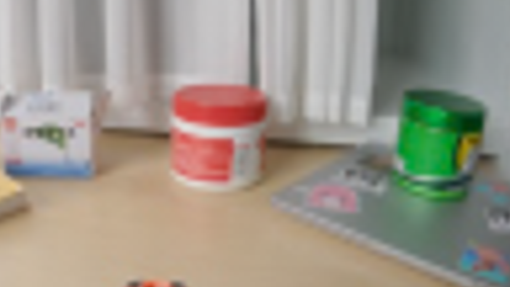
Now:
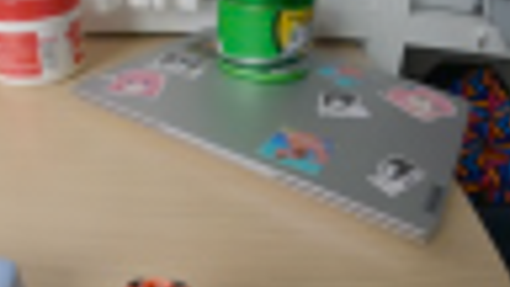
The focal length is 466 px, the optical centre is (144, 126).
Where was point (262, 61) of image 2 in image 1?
[439, 179]
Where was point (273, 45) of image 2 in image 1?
[451, 165]
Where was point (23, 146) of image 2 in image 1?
[234, 255]
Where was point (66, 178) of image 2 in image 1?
out of view
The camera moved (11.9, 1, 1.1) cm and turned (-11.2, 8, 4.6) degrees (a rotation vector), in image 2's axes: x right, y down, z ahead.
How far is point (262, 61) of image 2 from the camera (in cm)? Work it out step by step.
In image 1: (439, 179)
Lens distortion: too large to triangulate
Depth by eye ≈ 38.9 cm
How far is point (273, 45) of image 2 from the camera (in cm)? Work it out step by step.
In image 1: (451, 165)
Lens distortion: too large to triangulate
Depth by eye ≈ 38.0 cm
